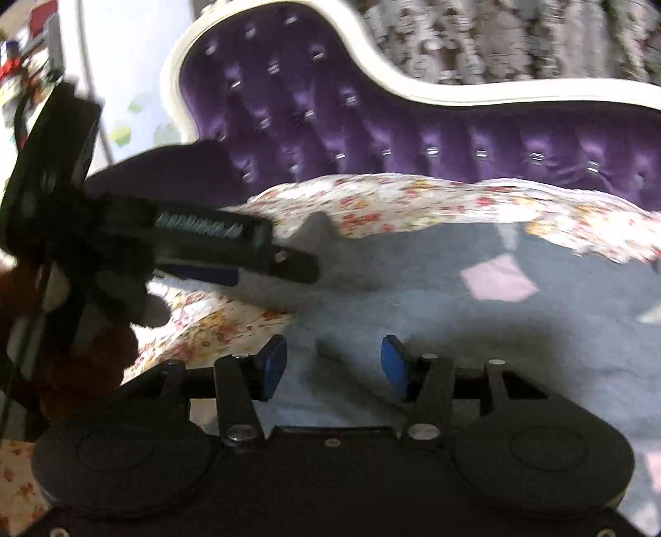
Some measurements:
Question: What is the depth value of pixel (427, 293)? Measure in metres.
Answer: Looks like 0.231 metres.

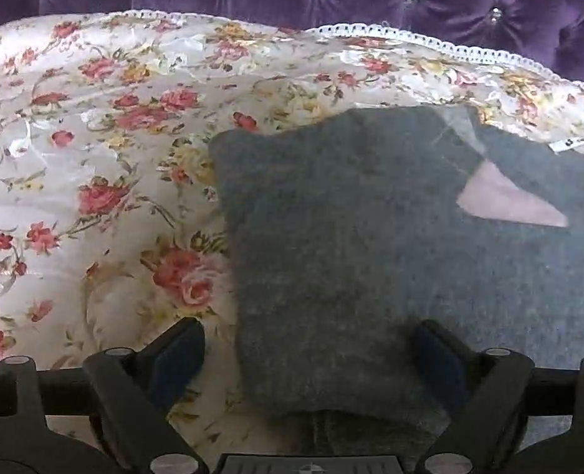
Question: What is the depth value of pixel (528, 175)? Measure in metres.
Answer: Looks like 0.246 metres.

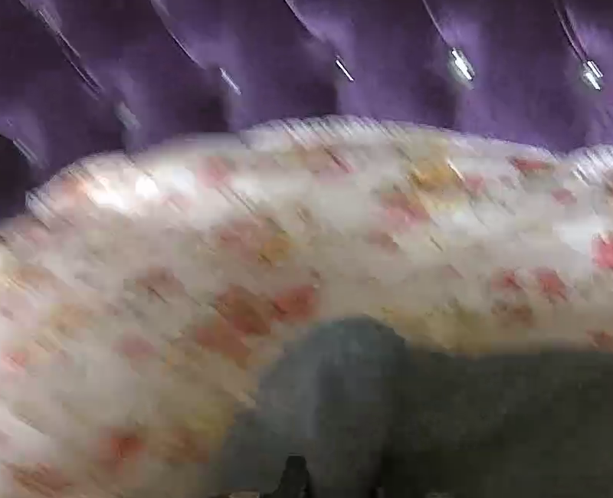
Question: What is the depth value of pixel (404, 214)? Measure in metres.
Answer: Looks like 0.280 metres.

